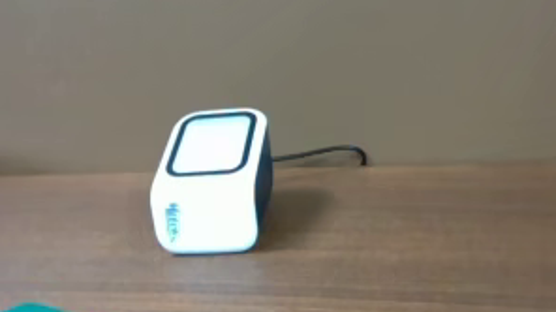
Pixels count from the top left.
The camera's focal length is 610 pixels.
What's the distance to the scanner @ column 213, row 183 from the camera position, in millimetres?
504 millimetres or so.
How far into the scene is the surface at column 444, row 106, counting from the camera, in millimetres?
Its depth is about 591 millimetres.
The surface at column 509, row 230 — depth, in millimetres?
480 millimetres.
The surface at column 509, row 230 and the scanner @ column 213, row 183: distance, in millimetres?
Around 245 millimetres.
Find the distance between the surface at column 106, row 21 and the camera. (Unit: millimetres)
Estimated at 654 millimetres.
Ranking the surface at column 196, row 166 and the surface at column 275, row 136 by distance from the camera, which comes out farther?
The surface at column 275, row 136, by depth.
